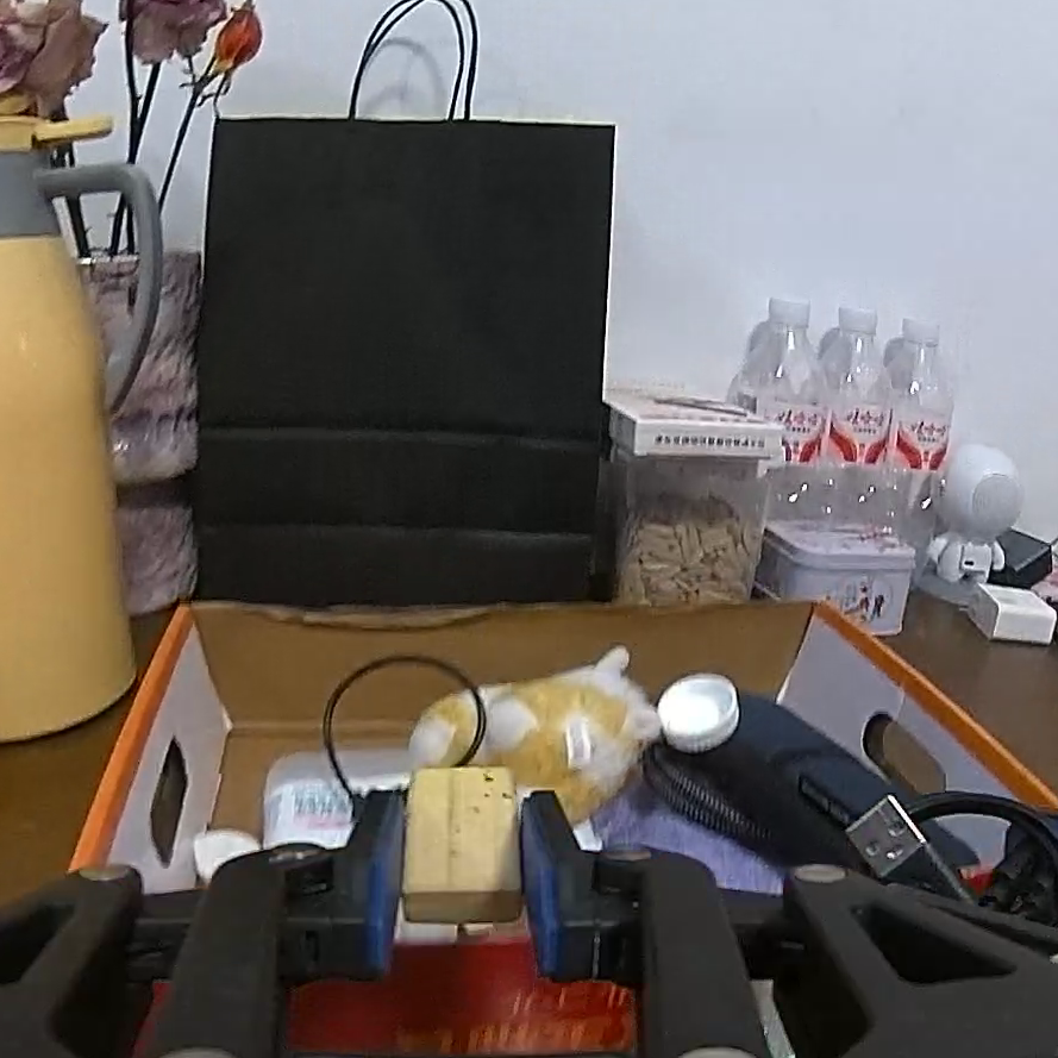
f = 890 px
1. A tray lid slides in from the camera's right side. Which is hidden first: the plush toy or the dark blue pouch?
The dark blue pouch.
2. After a left-right flip of the image, is the dark blue pouch to the left or right of the small pale yellow block located at <459, 839>?
Left.
3. Scanning sideways across the image, starting from which edge, left or right, would the red cardboard box located at <913, 684> turn up later?
Left.
4. If both were the same real size, which would look smaller in the photo: the white cap located at <697, 711> or the small pale yellow block located at <459, 839>?
The white cap.
